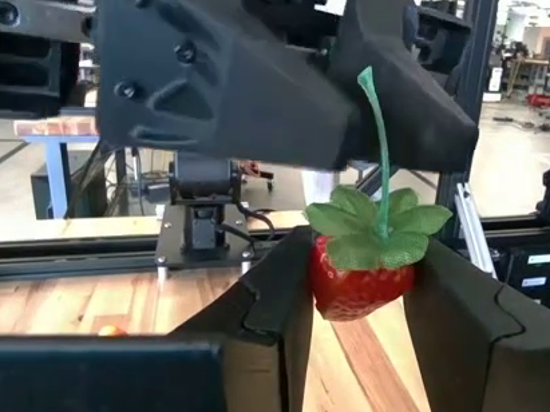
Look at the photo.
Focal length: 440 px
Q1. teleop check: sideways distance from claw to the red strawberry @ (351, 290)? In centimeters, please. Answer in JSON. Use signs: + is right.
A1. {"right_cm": -0.3}

